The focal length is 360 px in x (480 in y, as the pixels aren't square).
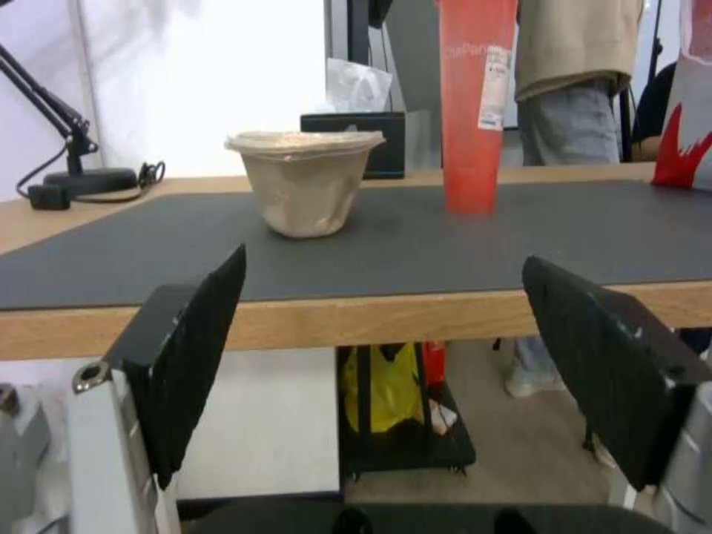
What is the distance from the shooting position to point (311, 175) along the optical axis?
0.978ft

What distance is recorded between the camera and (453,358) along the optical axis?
5.853 feet

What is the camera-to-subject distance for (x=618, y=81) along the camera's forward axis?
109.7 cm

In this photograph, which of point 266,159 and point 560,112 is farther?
point 560,112

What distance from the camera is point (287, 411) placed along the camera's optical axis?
3.429 ft

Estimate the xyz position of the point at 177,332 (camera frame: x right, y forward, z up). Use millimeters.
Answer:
(-43, 88, -11)

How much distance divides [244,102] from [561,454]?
1320 millimetres

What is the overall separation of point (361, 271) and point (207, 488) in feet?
3.47

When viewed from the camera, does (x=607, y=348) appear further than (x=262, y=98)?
No

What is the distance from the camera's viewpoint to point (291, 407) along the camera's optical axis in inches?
41.04

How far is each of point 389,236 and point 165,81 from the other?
721 millimetres

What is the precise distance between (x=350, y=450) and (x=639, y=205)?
3.213ft

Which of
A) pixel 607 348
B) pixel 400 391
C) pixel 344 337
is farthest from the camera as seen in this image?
pixel 400 391

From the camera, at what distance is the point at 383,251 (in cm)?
30.9

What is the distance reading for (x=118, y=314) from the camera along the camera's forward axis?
230mm

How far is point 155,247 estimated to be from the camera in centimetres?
33.7

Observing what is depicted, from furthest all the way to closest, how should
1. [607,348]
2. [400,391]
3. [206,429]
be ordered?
[400,391]
[206,429]
[607,348]

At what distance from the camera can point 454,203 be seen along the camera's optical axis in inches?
16.29

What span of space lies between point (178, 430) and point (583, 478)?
143.0 centimetres

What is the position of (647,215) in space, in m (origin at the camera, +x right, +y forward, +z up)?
(0.313, 0.386, 0.044)

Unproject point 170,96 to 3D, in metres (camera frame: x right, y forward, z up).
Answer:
(-0.421, 0.822, 0.298)

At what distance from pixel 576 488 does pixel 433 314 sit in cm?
123.0

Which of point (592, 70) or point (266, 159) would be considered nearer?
point (266, 159)
